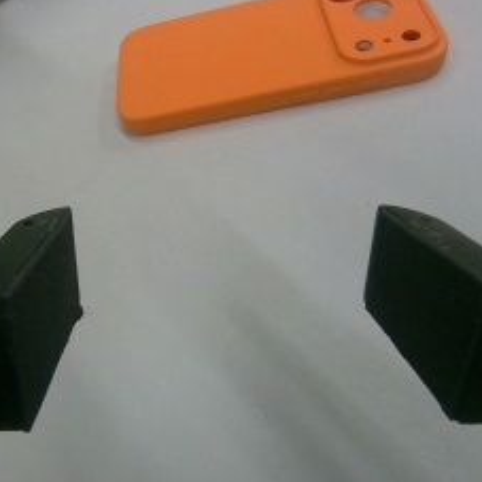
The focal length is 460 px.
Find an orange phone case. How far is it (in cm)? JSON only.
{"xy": [279, 52], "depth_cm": 21.8}
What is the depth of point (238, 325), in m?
0.16
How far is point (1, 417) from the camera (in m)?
0.08
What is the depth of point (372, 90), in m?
0.21
